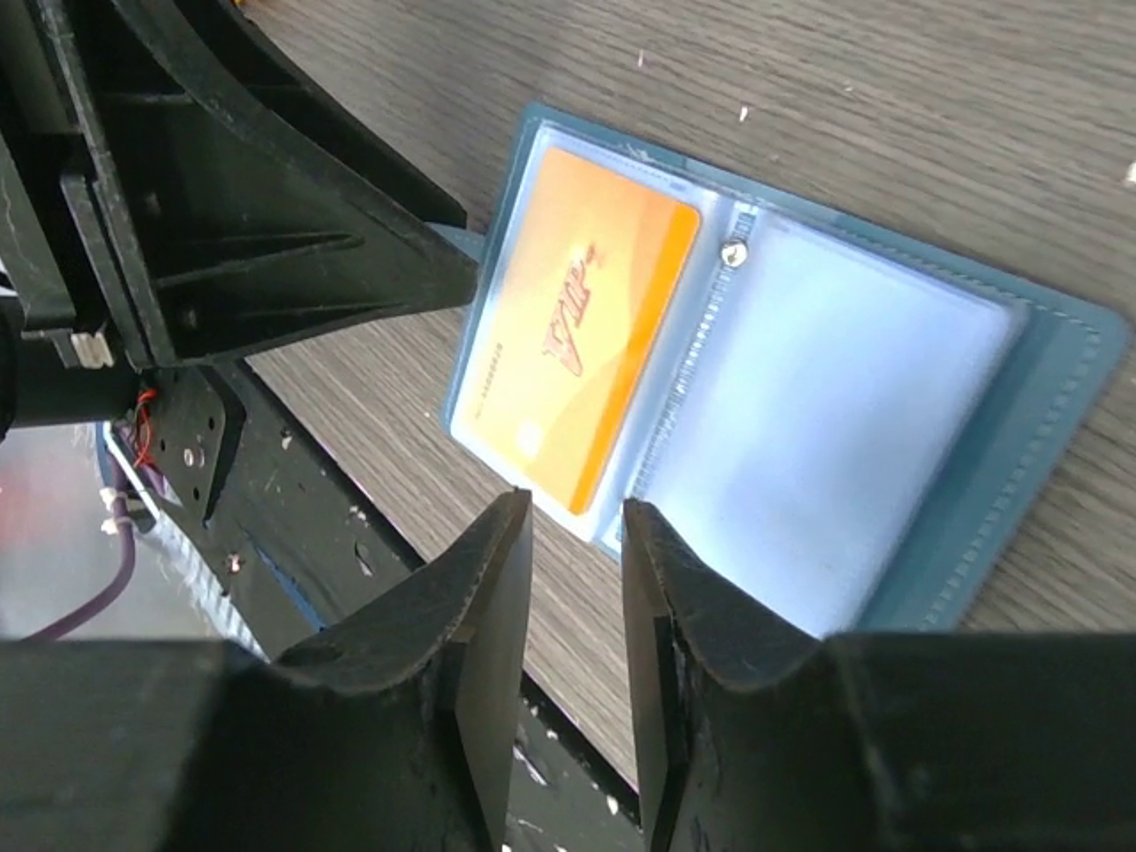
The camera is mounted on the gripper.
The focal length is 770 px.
Q1. What is the true length of the orange-gold card, not its size in pixels?
[A] 30.1 cm [B] 8.4 cm [C] 56.8 cm [D] 15.9 cm
A1. [B] 8.4 cm

